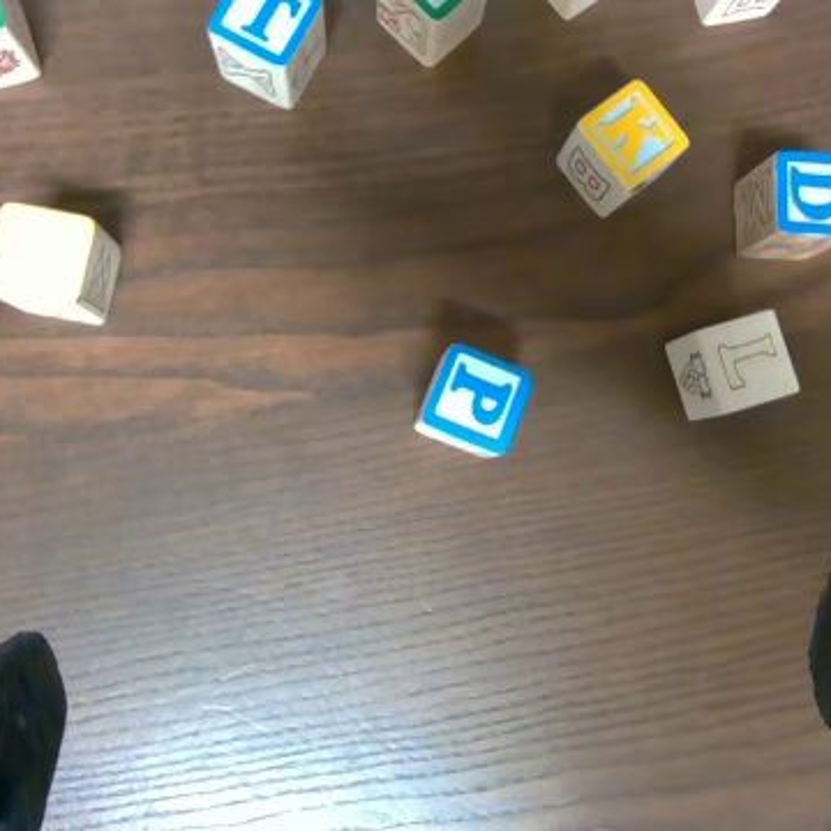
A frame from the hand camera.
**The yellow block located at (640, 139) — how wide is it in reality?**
2.9 cm

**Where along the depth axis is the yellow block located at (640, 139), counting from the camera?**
26.2 cm

